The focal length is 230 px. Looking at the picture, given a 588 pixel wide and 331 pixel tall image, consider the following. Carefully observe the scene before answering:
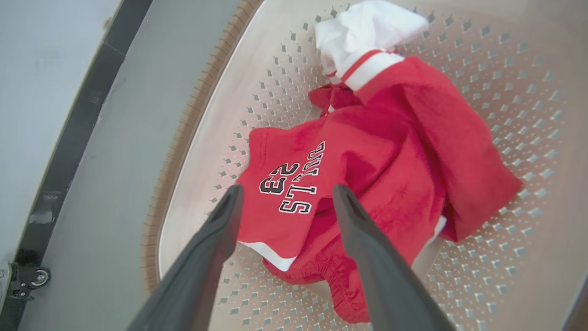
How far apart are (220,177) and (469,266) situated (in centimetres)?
22.2

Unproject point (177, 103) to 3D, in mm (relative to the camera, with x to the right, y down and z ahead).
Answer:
(-208, -129, 391)

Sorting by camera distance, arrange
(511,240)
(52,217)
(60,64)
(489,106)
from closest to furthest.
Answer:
(511,240), (489,106), (60,64), (52,217)

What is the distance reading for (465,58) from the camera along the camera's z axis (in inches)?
6.62

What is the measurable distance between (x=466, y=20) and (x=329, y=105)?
0.421 ft

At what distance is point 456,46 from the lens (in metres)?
0.17

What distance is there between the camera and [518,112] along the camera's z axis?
155 millimetres

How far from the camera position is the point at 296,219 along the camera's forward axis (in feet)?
0.58

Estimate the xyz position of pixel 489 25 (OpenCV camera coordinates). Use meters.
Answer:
(0.131, -0.101, 0.141)

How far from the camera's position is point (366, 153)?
6.17 inches

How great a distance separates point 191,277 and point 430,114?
0.473 ft

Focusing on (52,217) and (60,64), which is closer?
(60,64)

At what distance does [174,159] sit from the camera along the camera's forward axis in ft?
0.55

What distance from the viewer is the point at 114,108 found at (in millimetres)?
441

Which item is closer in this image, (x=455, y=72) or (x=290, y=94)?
(x=455, y=72)

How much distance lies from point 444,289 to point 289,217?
0.454ft

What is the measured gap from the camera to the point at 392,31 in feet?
0.47

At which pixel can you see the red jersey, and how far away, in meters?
[321,184], 0.165 meters
